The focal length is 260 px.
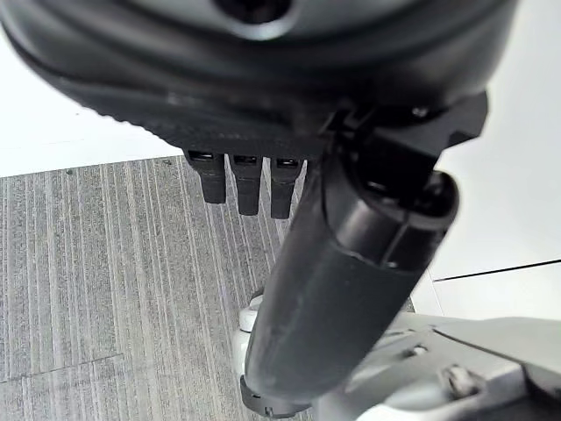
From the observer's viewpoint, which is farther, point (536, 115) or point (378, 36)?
point (536, 115)

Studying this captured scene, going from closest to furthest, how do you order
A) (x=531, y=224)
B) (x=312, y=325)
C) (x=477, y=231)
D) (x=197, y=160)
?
(x=312, y=325)
(x=197, y=160)
(x=531, y=224)
(x=477, y=231)

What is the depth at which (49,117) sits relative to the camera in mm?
445

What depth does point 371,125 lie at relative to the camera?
0.05 m

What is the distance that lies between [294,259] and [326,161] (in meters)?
0.02

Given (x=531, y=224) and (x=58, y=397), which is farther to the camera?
(x=58, y=397)

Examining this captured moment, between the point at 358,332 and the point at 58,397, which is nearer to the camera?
the point at 358,332

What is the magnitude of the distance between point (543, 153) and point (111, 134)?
0.68m

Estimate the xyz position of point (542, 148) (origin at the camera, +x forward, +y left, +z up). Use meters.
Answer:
(0.306, -0.289, 0.084)

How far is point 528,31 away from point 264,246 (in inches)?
20.68

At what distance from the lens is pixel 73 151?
535mm

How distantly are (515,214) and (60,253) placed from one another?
79.0 centimetres

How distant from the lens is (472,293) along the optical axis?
46.7cm

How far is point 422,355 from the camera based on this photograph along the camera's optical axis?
3.02 inches

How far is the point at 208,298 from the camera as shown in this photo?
55.5 centimetres

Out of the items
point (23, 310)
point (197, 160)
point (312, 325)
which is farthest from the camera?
point (23, 310)

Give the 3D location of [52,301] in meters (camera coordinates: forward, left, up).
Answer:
(0.510, 0.463, -0.154)

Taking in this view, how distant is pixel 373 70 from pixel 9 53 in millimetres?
517

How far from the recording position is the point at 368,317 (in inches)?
2.38

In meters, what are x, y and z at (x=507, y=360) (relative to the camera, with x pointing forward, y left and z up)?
(0.062, -0.051, -0.033)

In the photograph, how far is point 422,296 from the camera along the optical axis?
0.62 m

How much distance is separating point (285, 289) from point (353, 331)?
19 mm

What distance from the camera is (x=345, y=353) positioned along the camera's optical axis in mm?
69
